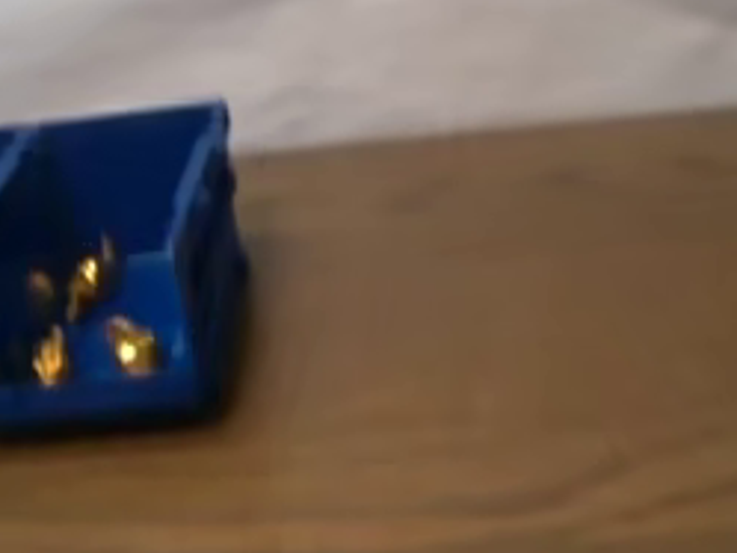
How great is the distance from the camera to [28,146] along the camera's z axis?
0.46 meters

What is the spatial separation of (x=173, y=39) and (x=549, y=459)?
0.36m

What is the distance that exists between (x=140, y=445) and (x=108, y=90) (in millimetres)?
290

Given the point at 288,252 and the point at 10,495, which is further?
the point at 288,252

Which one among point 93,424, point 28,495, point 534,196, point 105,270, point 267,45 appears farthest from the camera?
point 267,45

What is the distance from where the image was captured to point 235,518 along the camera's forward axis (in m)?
0.35

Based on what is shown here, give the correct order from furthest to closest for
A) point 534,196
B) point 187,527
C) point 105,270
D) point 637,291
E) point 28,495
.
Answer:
point 534,196
point 105,270
point 637,291
point 28,495
point 187,527

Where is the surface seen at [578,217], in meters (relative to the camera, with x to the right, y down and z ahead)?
(0.112, -0.032, 0.511)

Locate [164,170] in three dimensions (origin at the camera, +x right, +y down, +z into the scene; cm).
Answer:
(-10.3, -5.4, 49.4)

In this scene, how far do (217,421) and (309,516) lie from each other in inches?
2.81

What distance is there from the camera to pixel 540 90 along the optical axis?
0.60 m

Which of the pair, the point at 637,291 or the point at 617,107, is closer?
the point at 637,291

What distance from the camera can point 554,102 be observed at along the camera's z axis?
604 mm

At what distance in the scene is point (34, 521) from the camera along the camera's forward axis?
1.188 ft

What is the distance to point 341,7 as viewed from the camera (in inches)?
22.60

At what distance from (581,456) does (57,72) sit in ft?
1.35

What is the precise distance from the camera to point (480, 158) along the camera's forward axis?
0.59 meters

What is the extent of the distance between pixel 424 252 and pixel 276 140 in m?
0.17

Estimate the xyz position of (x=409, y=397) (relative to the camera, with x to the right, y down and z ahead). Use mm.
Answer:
(17, 50, 399)

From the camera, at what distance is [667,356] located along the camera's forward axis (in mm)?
401

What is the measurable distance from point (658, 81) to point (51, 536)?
437 mm

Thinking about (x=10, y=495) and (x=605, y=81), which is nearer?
(x=10, y=495)

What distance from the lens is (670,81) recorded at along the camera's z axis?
595 mm
